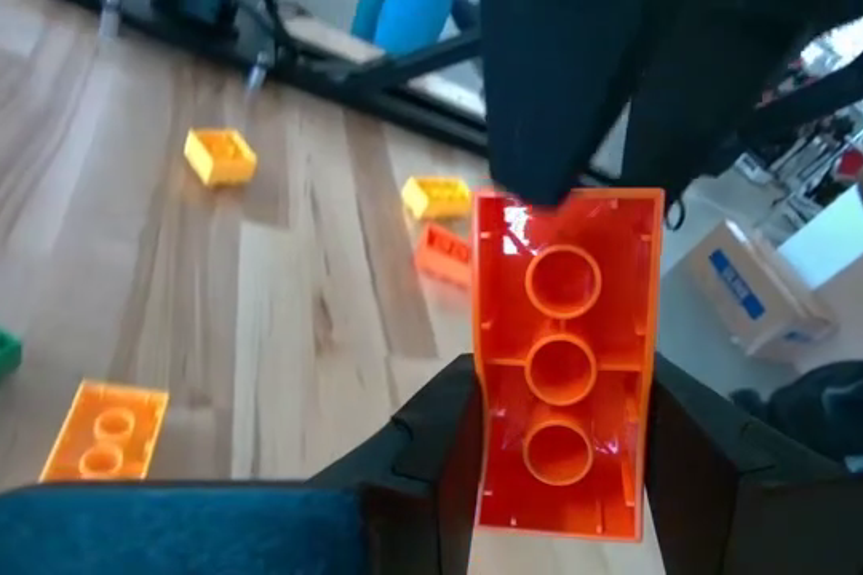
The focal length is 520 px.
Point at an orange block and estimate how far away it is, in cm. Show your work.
Position in the image: (568, 261)
Opposite edges: (550, 534), (569, 198)
Apparent size = √((569 - 550)² + (534 - 198)²) = 337 px
Actual size ≈ 6.2 cm
Depth = focal length × actual size / apparent size = 520 × 6.2 / 337 = 9.6 cm
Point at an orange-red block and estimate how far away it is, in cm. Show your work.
Position in the image: (440, 253)
Opposite edges: (437, 278), (454, 235)
Apparent size = √((454 - 437)² + (278 - 235)²) = 46 px
Actual size ≈ 3.8 cm
Depth = focal length × actual size / apparent size = 520 × 3.8 / 46 = 43.0 cm
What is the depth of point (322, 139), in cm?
46.5
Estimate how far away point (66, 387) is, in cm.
22.9
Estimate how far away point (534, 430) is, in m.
0.09
